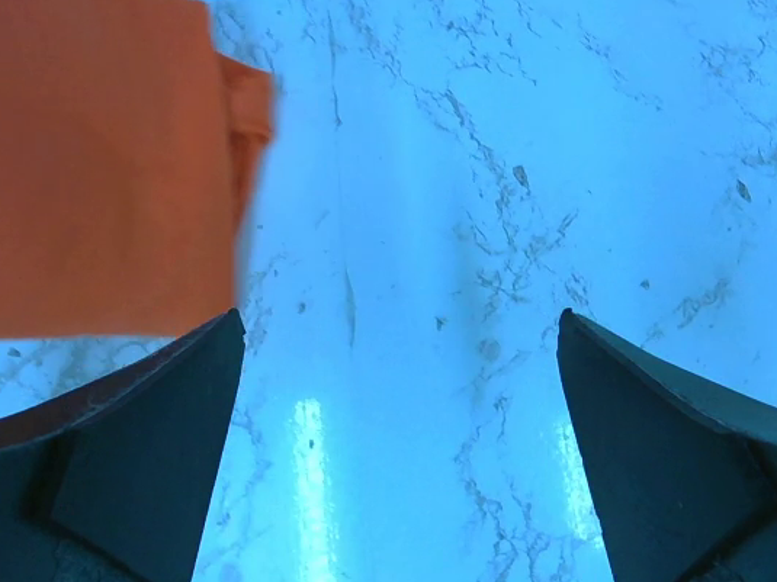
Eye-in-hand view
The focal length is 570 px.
Q1. How should I move, left or right, to get my gripper in line with the orange cloth located at (106, 140)?
A1. Left.

